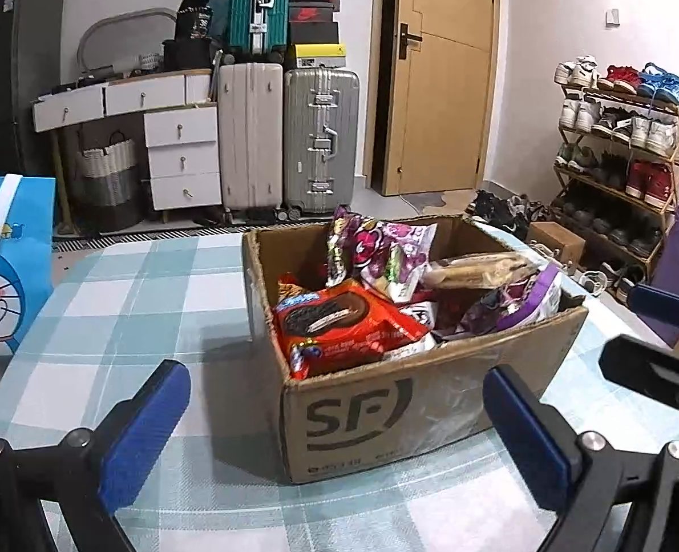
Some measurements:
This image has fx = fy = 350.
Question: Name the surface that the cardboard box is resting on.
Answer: a table with a checked cloth

Question: How far into the scene is the shoe rack near (621,156), counting from the camera in centimetres? Number only.
Answer: 152

Question: I'd like the distance from the camera to the surface at (316,136). Report lengths in centimetres. Number only.
Answer: 202

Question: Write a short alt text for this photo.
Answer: An open cardboard box full of packaged snacks sits on a table between gripper fingers, with suitcases and shoes in the background.

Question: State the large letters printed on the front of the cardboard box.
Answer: SF

Question: i need the depth for the surface at (192,457)
Report lengths in centimetres. Number only.
Answer: 26

